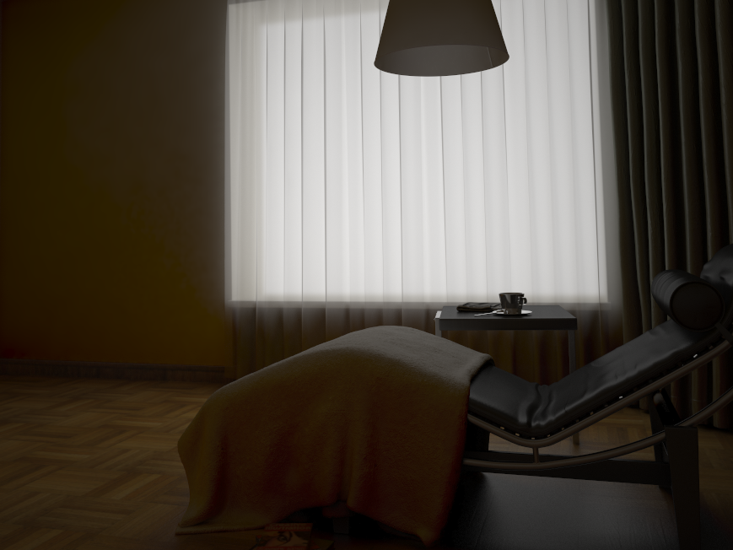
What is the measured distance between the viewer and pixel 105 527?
2.25m

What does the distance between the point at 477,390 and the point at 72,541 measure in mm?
1208

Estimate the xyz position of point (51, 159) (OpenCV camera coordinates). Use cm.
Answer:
(-203, -74, 469)

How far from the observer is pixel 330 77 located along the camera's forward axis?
4038mm

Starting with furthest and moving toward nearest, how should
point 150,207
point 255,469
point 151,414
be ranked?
1. point 150,207
2. point 151,414
3. point 255,469

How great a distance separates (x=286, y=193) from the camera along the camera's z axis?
4131 millimetres

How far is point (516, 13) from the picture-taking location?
12.3 feet

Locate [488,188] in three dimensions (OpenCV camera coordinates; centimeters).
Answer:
(63, -45, 382)

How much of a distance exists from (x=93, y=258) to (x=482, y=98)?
259 centimetres

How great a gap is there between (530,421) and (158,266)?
9.82 ft

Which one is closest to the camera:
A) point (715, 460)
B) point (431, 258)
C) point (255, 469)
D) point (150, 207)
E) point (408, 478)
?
point (408, 478)

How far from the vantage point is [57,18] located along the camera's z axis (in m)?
4.63

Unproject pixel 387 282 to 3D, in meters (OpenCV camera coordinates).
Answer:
(0.11, 0.04, 4.00)

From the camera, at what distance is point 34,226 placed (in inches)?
187

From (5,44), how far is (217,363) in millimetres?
2565

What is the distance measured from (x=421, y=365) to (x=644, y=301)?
68.7 inches

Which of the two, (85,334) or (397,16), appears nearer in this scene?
(397,16)

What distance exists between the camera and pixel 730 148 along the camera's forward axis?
9.99 feet

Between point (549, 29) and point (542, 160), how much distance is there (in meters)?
0.67

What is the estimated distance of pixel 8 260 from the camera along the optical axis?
4.82 metres

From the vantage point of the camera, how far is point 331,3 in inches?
158

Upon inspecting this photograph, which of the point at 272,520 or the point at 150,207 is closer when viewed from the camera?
the point at 272,520

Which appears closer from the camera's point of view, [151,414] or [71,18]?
[151,414]
